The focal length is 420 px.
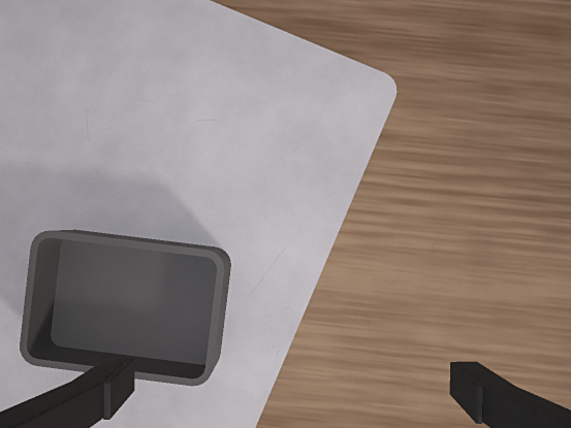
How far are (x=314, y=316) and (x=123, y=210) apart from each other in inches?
5.80

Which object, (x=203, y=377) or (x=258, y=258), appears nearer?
(x=203, y=377)

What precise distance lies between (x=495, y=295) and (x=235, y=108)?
8.42 inches

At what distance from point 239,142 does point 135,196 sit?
7.9cm

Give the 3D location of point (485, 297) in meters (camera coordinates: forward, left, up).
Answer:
(0.277, -0.134, -0.056)

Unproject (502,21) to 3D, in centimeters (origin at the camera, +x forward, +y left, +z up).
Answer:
(28.0, -14.3, 12.8)

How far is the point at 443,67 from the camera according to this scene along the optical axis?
0.280 metres

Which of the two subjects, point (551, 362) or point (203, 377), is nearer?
point (203, 377)

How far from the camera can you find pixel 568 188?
277 millimetres

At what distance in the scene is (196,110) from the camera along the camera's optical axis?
28.2 cm

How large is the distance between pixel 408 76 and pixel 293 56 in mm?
78

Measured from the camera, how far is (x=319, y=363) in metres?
0.278

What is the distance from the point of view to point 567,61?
0.279 metres

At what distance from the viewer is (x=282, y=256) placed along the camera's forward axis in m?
0.279

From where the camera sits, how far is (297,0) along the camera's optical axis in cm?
28.3

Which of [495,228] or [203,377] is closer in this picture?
[203,377]

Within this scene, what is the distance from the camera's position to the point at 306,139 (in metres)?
0.280
